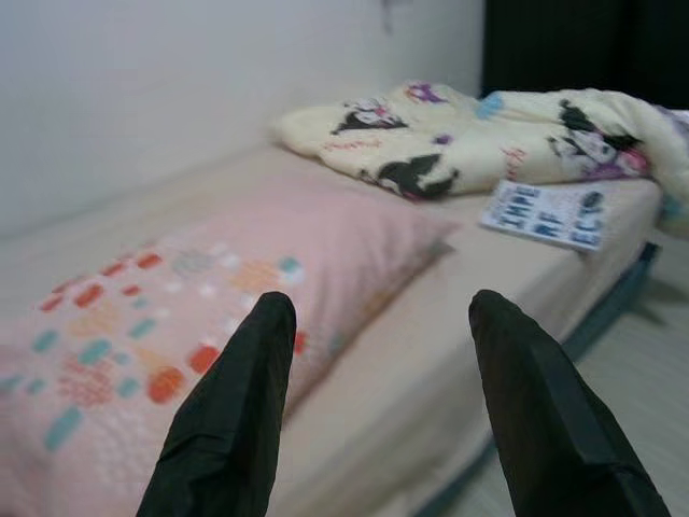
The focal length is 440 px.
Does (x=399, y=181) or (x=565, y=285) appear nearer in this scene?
(x=565, y=285)

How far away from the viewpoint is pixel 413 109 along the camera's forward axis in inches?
50.58

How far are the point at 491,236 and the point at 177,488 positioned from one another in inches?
30.99

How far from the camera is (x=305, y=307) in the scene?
539 mm

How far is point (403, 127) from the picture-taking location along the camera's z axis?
46.90 inches

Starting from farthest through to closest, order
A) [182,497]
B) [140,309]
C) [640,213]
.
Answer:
[640,213] > [140,309] > [182,497]

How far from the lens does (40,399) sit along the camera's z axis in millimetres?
438

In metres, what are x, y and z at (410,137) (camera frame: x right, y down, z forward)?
(0.159, -0.309, 1.114)

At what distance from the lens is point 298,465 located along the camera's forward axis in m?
0.493

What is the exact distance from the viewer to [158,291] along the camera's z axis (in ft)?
1.756

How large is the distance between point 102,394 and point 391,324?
0.372 meters

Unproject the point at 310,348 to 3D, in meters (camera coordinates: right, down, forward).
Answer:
(-0.046, 0.109, 0.533)

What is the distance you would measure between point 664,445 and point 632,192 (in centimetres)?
52.3

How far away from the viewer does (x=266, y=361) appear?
7.6cm

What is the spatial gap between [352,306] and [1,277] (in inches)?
28.58

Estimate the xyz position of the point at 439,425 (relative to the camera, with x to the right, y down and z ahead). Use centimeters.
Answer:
(13.2, 24.1, 63.0)

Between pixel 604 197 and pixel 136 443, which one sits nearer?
pixel 136 443

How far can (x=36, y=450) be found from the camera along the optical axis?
16.73 inches

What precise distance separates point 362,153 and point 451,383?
632mm

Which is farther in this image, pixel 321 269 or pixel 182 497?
pixel 321 269

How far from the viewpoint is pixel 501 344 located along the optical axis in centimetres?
8.7

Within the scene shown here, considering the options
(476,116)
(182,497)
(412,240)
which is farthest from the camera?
(476,116)

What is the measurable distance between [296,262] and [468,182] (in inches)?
18.42
